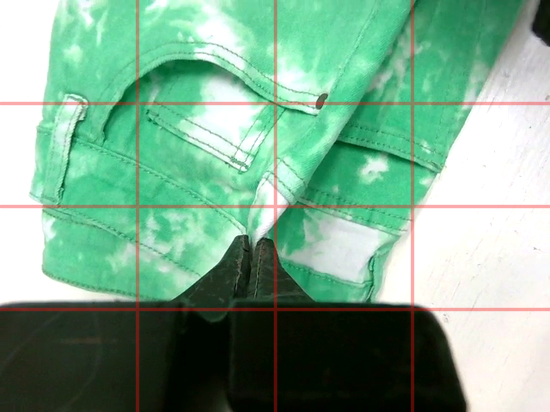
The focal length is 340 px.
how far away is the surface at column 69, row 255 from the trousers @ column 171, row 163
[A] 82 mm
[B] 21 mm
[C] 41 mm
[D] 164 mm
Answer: [A] 82 mm
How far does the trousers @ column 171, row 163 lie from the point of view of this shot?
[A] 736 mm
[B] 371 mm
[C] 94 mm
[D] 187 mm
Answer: [D] 187 mm
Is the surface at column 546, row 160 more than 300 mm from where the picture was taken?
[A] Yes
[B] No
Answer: [B] No
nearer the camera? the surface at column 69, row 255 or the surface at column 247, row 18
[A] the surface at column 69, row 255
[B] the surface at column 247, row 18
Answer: [B] the surface at column 247, row 18
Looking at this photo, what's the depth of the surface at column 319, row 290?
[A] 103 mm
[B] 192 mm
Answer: [B] 192 mm
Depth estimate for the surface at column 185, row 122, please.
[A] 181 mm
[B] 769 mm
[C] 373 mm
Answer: [A] 181 mm
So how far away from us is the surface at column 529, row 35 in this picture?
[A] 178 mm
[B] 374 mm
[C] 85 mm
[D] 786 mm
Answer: [A] 178 mm
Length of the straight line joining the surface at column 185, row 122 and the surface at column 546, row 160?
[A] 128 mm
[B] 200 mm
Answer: [B] 200 mm
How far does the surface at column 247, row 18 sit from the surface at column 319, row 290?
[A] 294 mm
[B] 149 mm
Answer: [B] 149 mm
